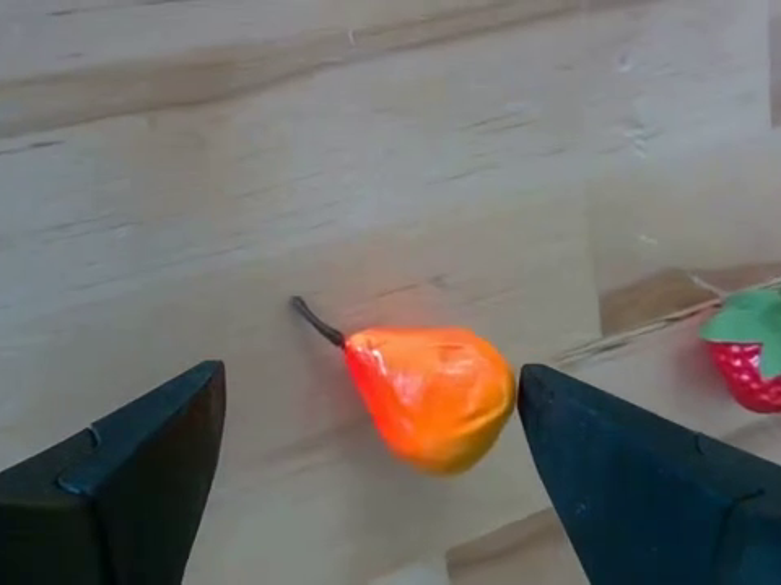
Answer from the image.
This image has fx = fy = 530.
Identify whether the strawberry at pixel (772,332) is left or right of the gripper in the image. Right, no doubt.
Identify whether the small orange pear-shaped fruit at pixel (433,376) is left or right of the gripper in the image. Right, no doubt.
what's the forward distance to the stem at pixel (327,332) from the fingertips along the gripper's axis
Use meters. 0.015 meters.
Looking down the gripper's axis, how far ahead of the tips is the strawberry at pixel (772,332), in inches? About 1.0 inches along the axis.
